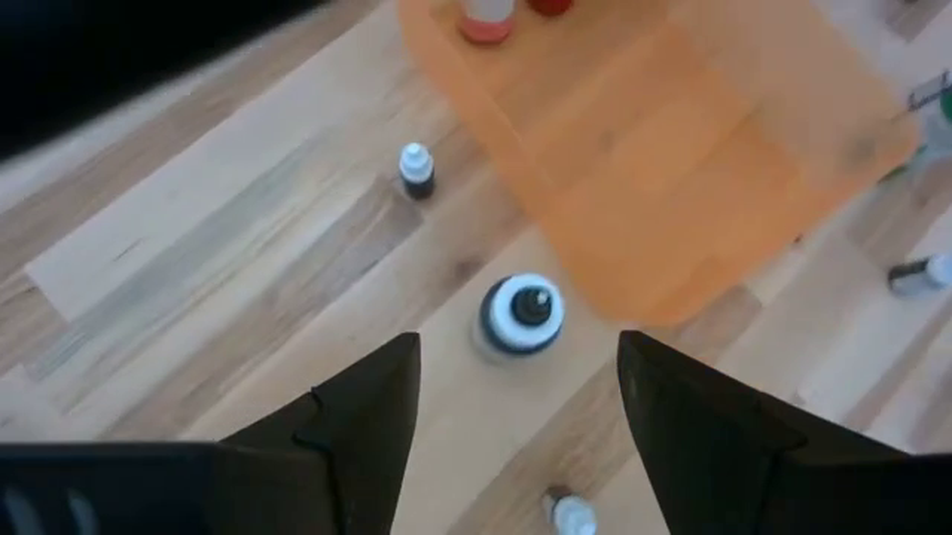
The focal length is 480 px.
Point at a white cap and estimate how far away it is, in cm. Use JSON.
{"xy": [414, 155], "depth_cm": 25.1}
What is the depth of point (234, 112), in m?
0.29
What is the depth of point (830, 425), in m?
0.06
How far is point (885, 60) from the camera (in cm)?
33.7
